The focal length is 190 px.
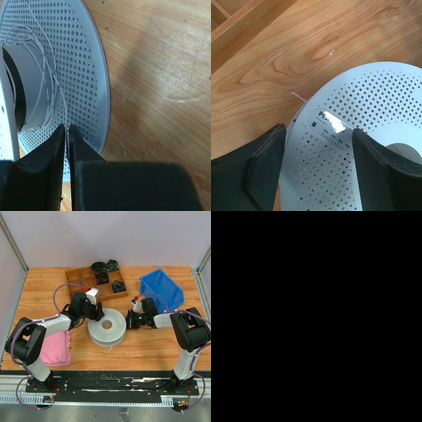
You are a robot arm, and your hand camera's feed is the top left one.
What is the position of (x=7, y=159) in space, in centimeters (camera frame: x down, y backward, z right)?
(2.7, -9.0, -5.0)

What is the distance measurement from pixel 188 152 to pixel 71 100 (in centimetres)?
8.7

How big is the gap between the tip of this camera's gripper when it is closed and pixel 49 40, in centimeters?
7.3

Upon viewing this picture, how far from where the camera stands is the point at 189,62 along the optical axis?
89 mm

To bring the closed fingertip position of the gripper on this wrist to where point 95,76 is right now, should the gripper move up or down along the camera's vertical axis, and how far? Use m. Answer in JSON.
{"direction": "up", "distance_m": 0.038}

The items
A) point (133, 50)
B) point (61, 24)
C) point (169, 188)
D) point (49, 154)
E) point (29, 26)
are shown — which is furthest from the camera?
point (29, 26)

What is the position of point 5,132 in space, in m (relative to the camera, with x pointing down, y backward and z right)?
(0.013, -0.083, -0.047)

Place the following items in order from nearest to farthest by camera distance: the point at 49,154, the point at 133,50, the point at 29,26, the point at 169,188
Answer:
the point at 169,188 < the point at 49,154 < the point at 133,50 < the point at 29,26

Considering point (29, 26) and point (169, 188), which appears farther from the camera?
point (29, 26)

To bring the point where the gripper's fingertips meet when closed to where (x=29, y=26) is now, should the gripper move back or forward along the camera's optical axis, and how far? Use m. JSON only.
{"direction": "forward", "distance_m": 0.019}

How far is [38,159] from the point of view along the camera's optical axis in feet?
0.25

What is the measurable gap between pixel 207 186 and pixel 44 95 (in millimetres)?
128

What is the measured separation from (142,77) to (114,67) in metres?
0.02

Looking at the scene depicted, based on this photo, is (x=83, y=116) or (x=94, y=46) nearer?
(x=94, y=46)

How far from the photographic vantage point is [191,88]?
0.09 meters

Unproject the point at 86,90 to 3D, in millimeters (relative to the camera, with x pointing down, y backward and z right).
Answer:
(-11, -136, -14)

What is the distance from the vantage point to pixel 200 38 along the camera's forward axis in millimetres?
85

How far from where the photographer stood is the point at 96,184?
31 mm

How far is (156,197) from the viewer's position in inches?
1.23

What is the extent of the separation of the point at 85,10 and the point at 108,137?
0.09m

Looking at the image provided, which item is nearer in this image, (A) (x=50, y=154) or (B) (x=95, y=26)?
(A) (x=50, y=154)

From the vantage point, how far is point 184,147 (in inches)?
3.92

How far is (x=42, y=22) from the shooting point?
0.498 feet

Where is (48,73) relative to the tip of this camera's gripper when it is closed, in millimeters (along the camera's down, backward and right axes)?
(-46, -11, -20)

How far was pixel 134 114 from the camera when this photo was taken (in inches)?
4.50

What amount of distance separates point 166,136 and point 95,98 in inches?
1.98

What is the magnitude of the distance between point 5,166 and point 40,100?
5.23 inches
